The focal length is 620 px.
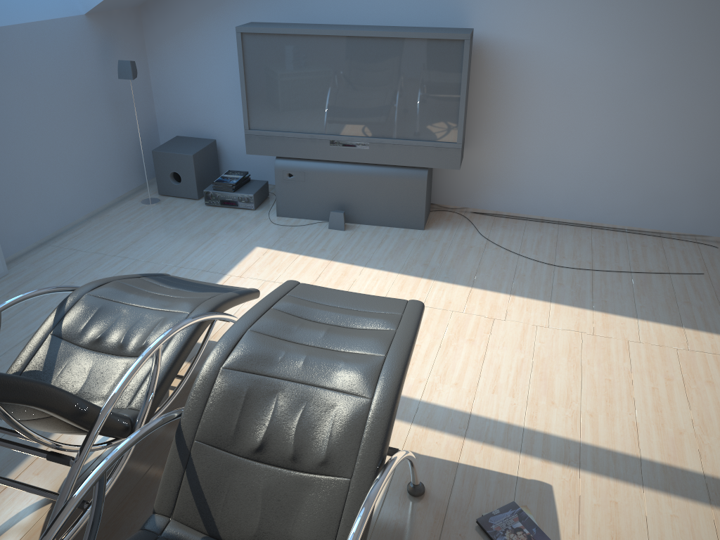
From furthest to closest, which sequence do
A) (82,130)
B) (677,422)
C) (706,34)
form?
(82,130)
(706,34)
(677,422)

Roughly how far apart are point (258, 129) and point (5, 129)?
1.73 m

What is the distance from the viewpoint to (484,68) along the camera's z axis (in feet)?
15.2

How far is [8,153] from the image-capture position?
166 inches

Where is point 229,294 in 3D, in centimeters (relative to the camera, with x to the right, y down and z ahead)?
(-63, 12, 299)

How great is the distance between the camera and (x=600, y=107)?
14.8ft

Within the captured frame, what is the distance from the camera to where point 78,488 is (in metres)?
1.71

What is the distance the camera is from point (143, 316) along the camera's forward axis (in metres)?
2.78

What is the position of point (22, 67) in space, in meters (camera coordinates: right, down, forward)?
(-2.29, -1.37, 4.24)

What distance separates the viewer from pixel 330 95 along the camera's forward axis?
181 inches

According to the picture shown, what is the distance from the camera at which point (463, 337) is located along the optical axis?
11.6 ft

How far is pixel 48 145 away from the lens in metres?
4.54

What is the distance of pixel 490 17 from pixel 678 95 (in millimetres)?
1416

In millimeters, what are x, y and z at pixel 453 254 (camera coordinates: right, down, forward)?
(674, -109, 4479)

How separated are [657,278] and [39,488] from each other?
12.3ft

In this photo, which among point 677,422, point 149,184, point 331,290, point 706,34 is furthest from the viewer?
point 149,184

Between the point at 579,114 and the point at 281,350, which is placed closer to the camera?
the point at 281,350

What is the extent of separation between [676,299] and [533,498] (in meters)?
2.05

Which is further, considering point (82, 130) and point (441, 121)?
point (82, 130)

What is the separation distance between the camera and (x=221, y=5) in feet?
16.6

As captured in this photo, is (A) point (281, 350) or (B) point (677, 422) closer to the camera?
(A) point (281, 350)

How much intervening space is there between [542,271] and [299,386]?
103 inches

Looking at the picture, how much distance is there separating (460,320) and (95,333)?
6.59ft
